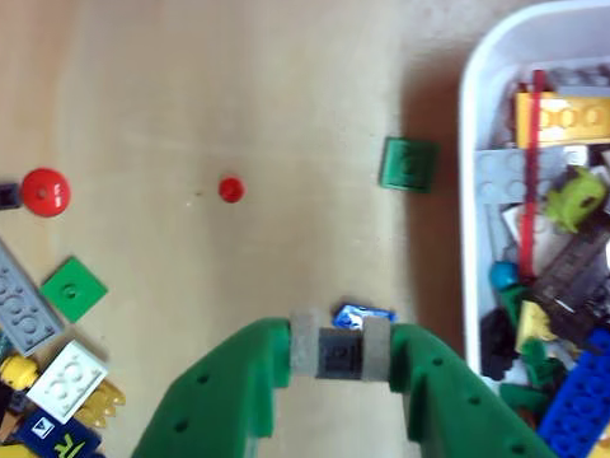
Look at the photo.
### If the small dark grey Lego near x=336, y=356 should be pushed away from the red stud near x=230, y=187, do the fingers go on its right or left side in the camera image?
Left

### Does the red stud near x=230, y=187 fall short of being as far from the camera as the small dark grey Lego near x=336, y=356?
No

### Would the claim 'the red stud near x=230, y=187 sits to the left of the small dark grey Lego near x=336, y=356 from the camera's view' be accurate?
Yes

